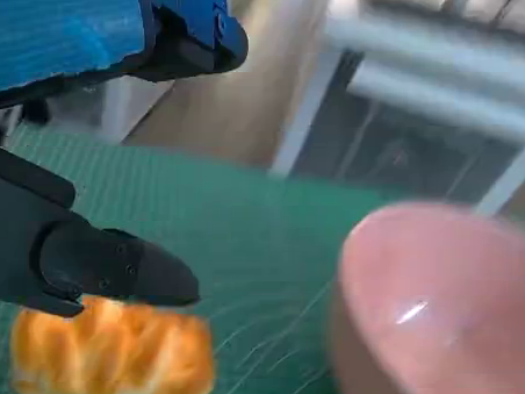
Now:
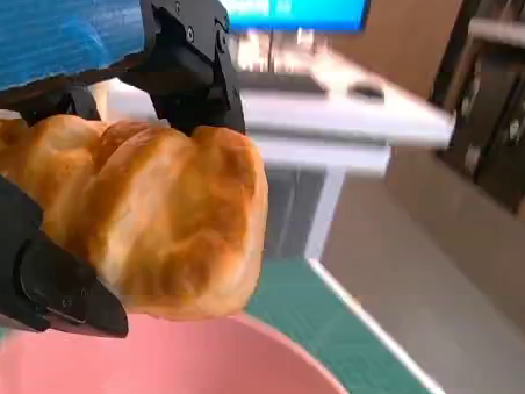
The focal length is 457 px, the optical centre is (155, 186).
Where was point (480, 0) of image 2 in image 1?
out of view
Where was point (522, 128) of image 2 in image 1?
out of view
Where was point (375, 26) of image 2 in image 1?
out of view
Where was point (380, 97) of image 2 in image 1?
out of view
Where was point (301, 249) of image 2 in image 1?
hidden
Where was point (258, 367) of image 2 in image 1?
out of view
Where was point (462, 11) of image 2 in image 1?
out of view
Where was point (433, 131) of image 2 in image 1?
out of view
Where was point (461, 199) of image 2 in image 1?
out of view
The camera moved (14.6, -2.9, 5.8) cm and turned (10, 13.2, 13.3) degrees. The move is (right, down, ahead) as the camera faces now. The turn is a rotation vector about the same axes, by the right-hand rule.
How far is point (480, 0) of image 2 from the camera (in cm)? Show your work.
Same point in image 1: out of view, so can't triangulate
Depth by eye ≈ 238.8 cm
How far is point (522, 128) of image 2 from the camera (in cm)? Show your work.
Same point in image 1: out of view, so can't triangulate
Depth by eye ≈ 212.2 cm
